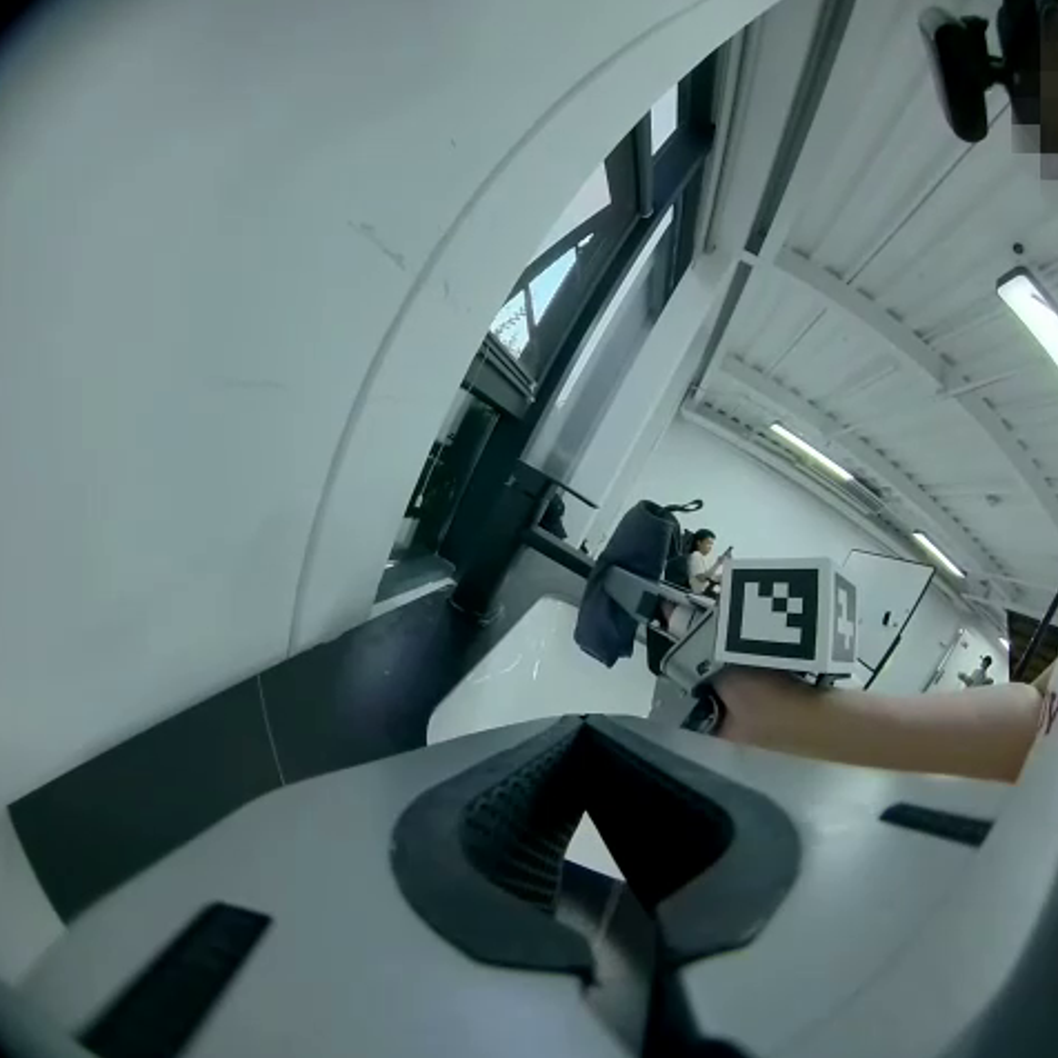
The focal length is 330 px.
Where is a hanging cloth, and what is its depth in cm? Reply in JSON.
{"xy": [612, 607], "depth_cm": 29.5}
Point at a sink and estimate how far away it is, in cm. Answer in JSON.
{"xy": [521, 672], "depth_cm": 35.2}
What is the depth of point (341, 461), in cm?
19.5
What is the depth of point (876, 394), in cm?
228.1
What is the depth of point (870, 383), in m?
2.213
